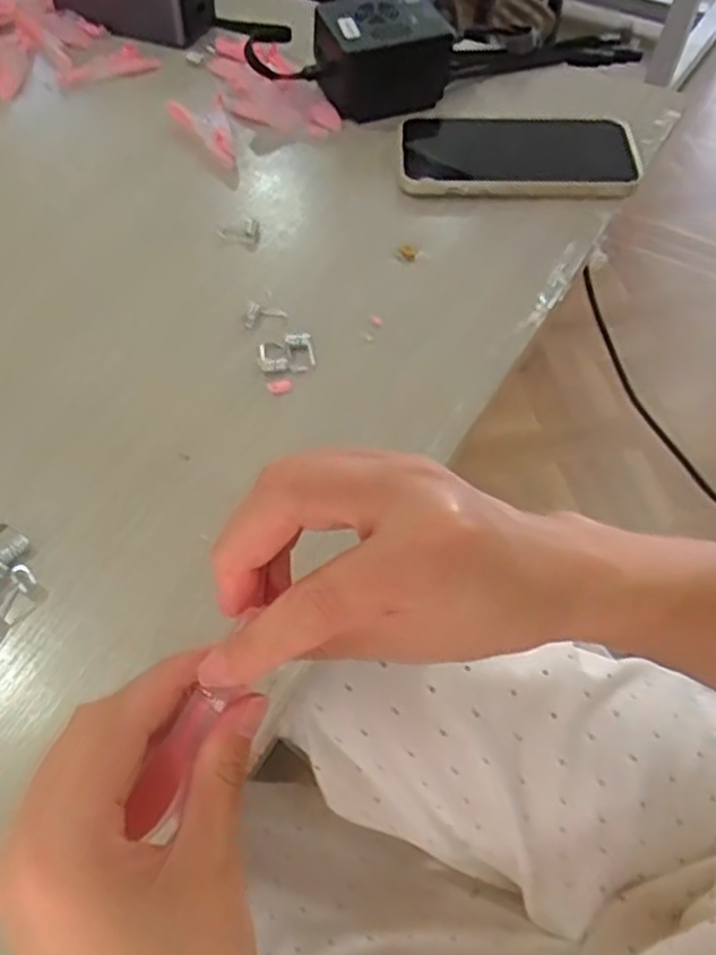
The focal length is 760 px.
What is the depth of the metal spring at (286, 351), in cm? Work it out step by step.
Edges: (257, 354), (315, 354)
Physical span ≈ 3.1 cm
Span in pixels = 315 - 257 = 58 px
Depth = focal length × physical span / span in pixels = 760 × 3.1 / 58 = 40.6 cm
